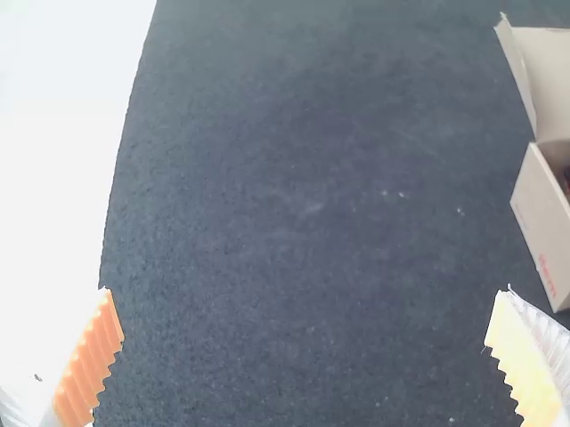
Prompt: Guess how far point column 32, row 220 is from the lens. Measure in centimeters. Format: JSON
Response: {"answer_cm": 50.7}

Prompt: Guess how far point column 382, row 133 is from the lens. Measure in centimeters. Format: JSON
Response: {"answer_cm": 51.9}

Prompt: Guess how far point column 166, row 47 is from the lens. Measure in centimeters. Format: JSON
Response: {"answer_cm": 66.3}

Prompt: Guess how far point column 389, row 13 is from the lens. Measure in centimeters. Format: JSON
Response: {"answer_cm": 66.7}

Prompt: Guess how far point column 194, row 215 is from the lens. Measure in centimeters. Format: JSON
Response: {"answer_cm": 47.5}

Prompt: Guess how far point column 441, row 113 is from the lens. Measure in centimeters. Format: JSON
Response: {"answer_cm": 53.3}

